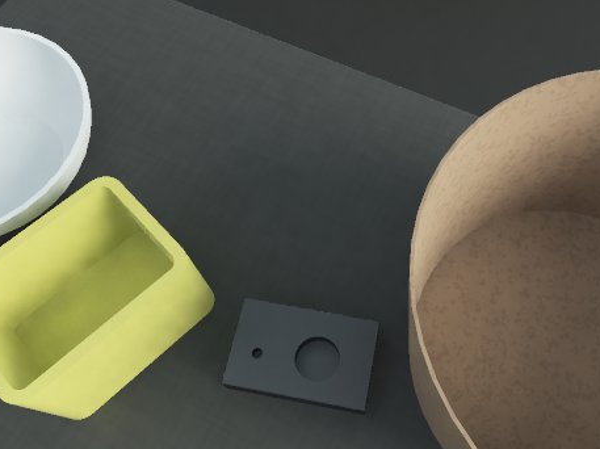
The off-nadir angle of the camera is 27 degrees.
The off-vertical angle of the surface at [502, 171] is 6 degrees.
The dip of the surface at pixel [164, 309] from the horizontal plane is 90 degrees.
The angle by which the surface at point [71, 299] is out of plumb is 90 degrees.
